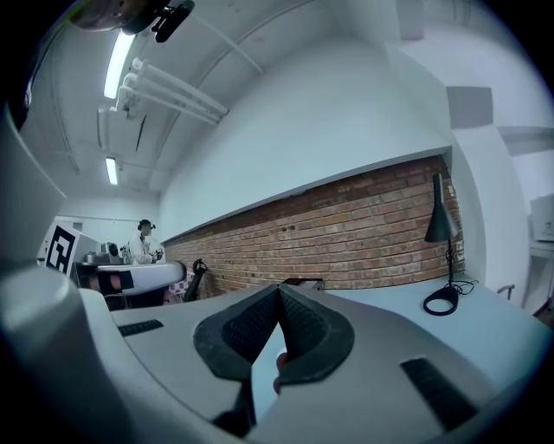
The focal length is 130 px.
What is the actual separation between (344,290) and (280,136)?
3.676 feet

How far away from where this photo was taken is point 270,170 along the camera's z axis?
2.932ft

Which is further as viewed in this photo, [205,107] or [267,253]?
[205,107]

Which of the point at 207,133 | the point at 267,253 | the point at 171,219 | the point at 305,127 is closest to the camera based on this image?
the point at 305,127

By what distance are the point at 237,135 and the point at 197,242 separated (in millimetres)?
1547

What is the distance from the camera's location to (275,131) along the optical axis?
890 mm

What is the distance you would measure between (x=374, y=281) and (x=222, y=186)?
1.447 m

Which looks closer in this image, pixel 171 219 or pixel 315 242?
pixel 315 242

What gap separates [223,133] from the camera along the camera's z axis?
4.318 ft

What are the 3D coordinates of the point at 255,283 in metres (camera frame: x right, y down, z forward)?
(-0.215, 0.555, 1.087)

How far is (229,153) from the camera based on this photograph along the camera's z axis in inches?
47.06

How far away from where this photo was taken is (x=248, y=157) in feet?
3.390

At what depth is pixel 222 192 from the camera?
47.38 inches

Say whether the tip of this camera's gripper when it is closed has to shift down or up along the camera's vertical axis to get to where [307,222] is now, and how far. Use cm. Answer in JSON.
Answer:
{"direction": "up", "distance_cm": 4.0}

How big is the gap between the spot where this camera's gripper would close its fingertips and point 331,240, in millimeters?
747

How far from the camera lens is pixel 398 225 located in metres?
0.570

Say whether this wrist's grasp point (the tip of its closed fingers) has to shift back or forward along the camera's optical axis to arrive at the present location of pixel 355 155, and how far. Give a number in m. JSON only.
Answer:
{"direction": "forward", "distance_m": 0.486}

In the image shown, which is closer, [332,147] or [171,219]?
[332,147]

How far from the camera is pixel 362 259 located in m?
0.667

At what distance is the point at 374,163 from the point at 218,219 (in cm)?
138.8

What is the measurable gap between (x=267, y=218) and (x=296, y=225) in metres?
0.261

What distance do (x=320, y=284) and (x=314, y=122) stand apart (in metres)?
1.025

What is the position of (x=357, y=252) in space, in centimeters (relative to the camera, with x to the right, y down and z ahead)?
(45.2, 18.7, 68.4)

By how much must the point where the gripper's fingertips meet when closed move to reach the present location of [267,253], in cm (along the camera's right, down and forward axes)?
(-9.8, 21.5, 93.0)

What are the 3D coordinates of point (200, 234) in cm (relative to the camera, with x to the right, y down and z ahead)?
(-114.5, 20.2, 170.8)

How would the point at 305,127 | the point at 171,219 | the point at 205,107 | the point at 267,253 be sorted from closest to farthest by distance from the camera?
the point at 305,127 → the point at 267,253 → the point at 205,107 → the point at 171,219

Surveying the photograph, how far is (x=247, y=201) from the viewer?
3.296 feet
